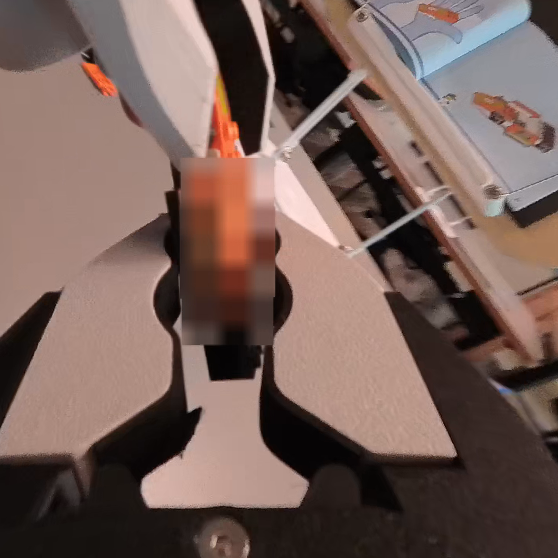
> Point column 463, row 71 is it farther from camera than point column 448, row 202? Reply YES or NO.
NO.
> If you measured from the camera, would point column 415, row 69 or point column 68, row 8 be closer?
point column 68, row 8
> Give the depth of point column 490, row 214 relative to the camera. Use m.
0.362
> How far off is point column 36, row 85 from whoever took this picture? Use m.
0.254
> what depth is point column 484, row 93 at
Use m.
0.369
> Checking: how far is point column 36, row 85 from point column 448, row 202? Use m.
1.865
